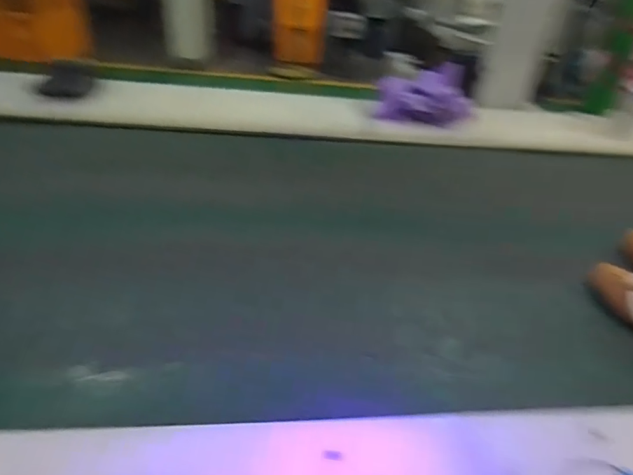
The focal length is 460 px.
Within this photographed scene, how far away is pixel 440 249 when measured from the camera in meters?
0.858

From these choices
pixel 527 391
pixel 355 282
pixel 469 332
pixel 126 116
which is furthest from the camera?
pixel 126 116

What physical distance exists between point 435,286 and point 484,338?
13.1 cm

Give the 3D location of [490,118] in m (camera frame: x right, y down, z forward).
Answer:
(0.523, -0.359, 1.335)

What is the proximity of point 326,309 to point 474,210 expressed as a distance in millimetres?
341

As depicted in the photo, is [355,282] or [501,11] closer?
[355,282]

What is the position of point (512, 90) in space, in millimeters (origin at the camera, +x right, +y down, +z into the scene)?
(622, -467, 1401)

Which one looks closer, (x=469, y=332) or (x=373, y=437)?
(x=373, y=437)

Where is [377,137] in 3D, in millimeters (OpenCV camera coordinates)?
(176, -284, 1296)

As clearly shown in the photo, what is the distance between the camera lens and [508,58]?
1382 millimetres

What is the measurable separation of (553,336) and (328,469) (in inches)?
18.10

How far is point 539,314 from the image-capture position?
28.80 inches

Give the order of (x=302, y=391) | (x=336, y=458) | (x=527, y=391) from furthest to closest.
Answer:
(x=527, y=391) → (x=302, y=391) → (x=336, y=458)

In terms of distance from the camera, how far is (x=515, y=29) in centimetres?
134.6

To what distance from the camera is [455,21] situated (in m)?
1.605

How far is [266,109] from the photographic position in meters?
1.355

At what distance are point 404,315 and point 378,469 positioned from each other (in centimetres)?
42.7

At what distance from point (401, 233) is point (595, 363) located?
1.315 feet

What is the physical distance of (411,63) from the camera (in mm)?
1973

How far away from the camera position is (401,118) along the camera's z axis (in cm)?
131.4

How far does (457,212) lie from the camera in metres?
0.865

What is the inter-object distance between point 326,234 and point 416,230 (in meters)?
0.179
